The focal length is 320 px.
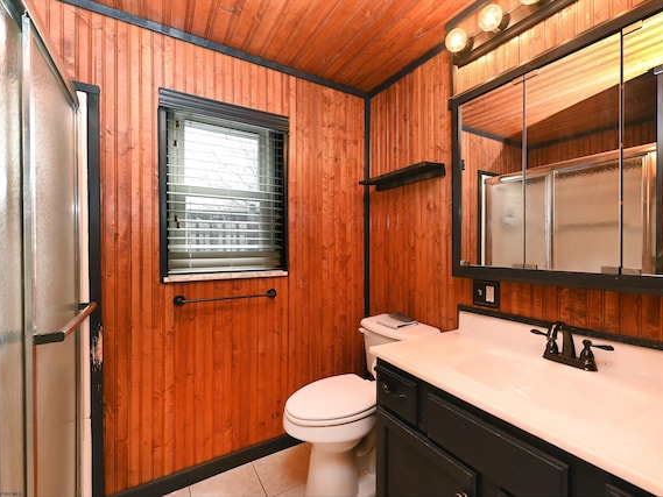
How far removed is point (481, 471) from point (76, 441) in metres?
1.57

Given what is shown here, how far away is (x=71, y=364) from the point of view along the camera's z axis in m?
1.28

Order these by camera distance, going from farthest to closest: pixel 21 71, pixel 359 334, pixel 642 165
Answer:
1. pixel 359 334
2. pixel 642 165
3. pixel 21 71

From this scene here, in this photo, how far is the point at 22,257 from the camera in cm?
77

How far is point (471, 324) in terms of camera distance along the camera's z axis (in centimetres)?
153

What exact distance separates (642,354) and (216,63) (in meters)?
2.27

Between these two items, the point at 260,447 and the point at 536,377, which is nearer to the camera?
the point at 536,377

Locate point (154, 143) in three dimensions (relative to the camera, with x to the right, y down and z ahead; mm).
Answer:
(-888, -529, 1640)

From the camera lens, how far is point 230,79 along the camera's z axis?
1.81m

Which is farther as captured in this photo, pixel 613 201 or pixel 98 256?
pixel 98 256

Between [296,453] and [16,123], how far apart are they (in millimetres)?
2005

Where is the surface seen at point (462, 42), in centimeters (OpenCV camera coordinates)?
(61, -97, 146)

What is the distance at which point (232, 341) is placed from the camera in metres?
1.83

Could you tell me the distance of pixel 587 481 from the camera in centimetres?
67

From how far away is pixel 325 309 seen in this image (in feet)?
6.97

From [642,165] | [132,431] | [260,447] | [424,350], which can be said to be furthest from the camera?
[260,447]

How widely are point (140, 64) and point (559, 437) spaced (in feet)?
7.10

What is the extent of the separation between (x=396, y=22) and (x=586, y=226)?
1290mm

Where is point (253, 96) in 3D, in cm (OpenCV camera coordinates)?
(-45, -89, 188)

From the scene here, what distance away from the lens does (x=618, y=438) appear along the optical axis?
69 centimetres

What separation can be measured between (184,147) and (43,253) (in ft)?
3.18

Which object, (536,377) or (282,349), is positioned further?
(282,349)

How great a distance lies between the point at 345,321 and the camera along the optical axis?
86.4 inches
